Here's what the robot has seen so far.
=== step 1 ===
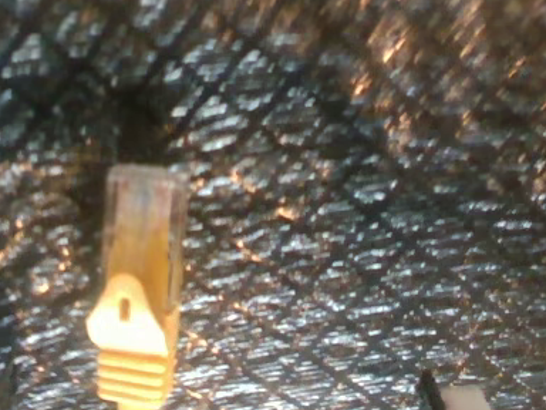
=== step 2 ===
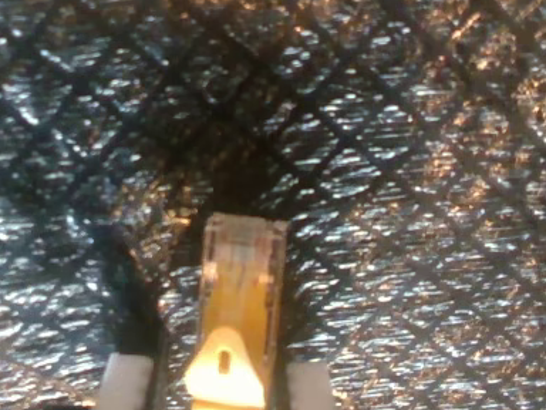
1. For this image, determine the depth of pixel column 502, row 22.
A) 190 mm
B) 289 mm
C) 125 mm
C) 125 mm
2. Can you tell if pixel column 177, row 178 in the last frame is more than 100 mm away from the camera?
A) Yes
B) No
A) Yes
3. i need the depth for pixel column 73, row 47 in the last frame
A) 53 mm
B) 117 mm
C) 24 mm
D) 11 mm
B) 117 mm
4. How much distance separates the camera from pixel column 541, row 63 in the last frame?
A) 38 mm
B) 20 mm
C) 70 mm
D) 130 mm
D) 130 mm
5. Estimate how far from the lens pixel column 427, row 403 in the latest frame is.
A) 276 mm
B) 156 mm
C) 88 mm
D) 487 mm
B) 156 mm
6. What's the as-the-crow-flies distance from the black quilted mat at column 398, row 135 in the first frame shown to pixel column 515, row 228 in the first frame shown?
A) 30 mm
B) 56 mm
A) 30 mm
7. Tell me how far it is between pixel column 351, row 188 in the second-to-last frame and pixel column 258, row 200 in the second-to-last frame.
16 mm
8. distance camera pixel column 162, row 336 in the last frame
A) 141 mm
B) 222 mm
A) 141 mm
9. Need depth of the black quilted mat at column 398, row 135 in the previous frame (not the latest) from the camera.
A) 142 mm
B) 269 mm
A) 142 mm
